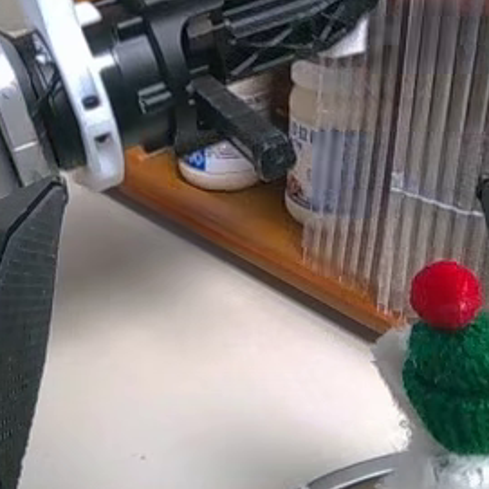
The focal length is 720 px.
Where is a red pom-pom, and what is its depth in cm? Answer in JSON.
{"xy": [444, 291], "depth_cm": 14.6}
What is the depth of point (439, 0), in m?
0.247
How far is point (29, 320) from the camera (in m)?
0.090
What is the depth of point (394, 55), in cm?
26.1
